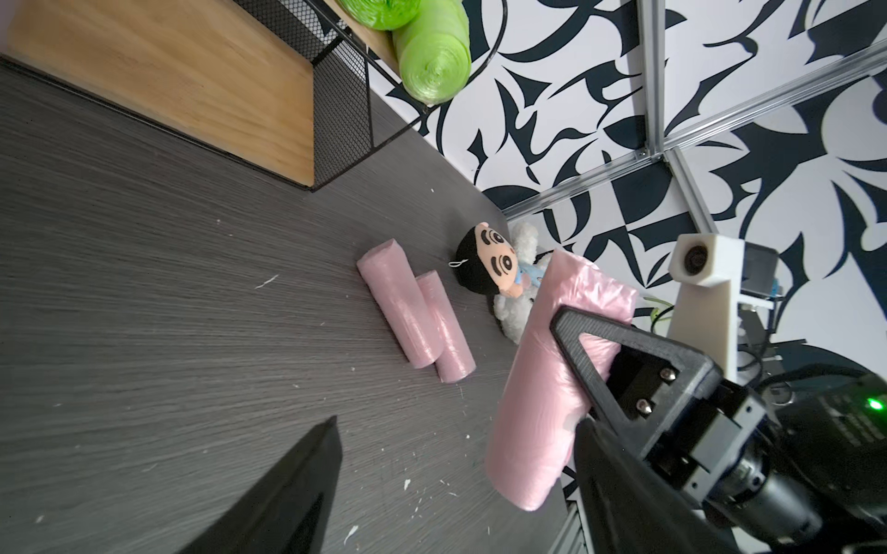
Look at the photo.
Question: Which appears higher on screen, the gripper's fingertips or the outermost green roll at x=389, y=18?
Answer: The outermost green roll at x=389, y=18

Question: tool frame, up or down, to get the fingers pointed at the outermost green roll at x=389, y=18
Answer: Up

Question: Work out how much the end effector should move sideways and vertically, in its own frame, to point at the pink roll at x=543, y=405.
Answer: Right: 0.053 m; down: 0.060 m

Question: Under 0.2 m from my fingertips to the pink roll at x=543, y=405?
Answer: Yes

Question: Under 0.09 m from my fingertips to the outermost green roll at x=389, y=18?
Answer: No

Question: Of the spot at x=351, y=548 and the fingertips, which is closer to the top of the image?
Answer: The fingertips

